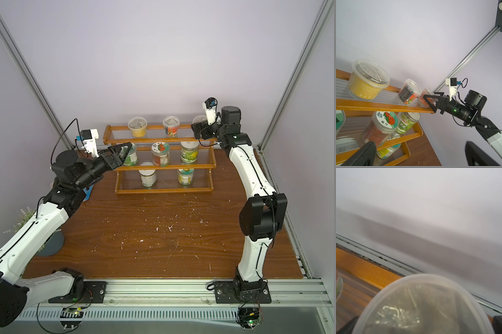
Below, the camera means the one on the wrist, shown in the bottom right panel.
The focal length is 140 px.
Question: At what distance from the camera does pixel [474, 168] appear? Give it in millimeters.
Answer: About 196 mm from the camera.

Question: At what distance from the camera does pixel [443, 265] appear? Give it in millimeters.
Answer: About 384 mm from the camera.

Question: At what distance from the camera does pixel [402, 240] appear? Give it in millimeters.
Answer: About 400 mm from the camera.

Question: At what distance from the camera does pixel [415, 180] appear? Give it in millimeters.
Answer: About 255 mm from the camera.

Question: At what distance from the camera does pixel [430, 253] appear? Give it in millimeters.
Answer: About 377 mm from the camera.

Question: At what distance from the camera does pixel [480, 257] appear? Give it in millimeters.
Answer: About 303 mm from the camera.

